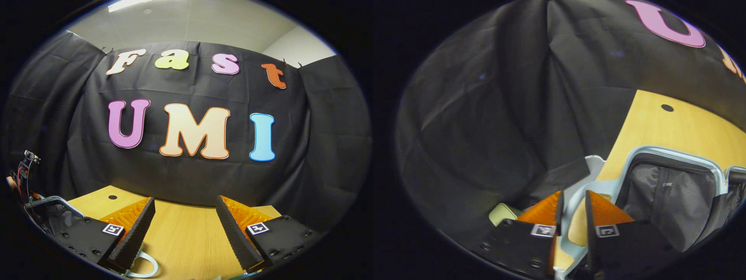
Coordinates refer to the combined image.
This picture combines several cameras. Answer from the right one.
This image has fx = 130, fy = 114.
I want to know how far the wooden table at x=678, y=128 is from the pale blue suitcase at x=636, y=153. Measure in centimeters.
The actual distance between the wooden table at x=678, y=128 and the pale blue suitcase at x=636, y=153 is close to 25.4 cm.
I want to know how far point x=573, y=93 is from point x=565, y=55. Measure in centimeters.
The actual distance between point x=573, y=93 and point x=565, y=55 is close to 21.6 cm.
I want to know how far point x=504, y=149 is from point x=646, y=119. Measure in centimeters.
The actual distance between point x=504, y=149 and point x=646, y=119 is close to 53.0 cm.
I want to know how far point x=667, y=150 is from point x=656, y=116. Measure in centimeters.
The actual distance between point x=667, y=150 and point x=656, y=116 is close to 22.5 cm.
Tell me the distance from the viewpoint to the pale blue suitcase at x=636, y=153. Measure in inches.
In camera coordinates, the pale blue suitcase at x=636, y=153 has a depth of 6.8 in.
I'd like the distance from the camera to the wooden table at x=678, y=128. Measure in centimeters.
The range from the camera to the wooden table at x=678, y=128 is 24.5 cm.
